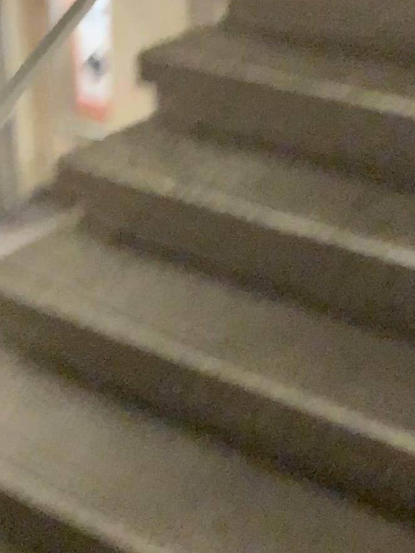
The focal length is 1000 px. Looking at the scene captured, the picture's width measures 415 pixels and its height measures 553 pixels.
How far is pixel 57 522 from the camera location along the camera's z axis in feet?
5.45

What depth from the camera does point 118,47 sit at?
3745 mm

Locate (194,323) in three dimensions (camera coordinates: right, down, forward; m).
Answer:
(-0.02, 0.09, 1.85)

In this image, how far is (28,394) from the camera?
1911 millimetres

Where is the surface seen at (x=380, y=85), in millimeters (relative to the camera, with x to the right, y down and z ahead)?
(359, -397, 2074)

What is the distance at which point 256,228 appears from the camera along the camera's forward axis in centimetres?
192

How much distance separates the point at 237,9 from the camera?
2522mm

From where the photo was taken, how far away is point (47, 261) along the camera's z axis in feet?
6.82

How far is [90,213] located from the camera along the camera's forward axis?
2.12 meters

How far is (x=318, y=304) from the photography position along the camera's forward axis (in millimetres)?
1840

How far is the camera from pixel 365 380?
169cm

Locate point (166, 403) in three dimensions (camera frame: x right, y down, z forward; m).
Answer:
(-0.07, 0.23, 1.80)
